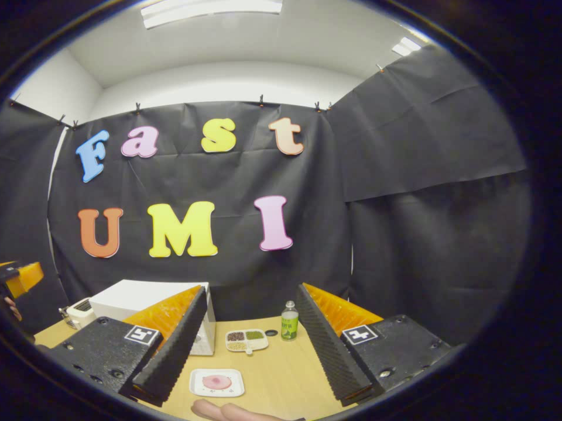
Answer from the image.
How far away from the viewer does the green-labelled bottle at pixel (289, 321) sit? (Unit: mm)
568 mm.
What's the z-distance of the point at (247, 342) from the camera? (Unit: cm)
Depth: 54.2 cm.
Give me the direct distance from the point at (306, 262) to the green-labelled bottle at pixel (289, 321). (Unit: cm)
Around 42.7 cm, point to point.
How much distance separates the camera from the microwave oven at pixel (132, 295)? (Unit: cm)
About 48.1 cm.
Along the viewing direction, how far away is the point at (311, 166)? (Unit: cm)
It's 100.9 cm away.
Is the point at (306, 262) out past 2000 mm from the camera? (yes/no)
No
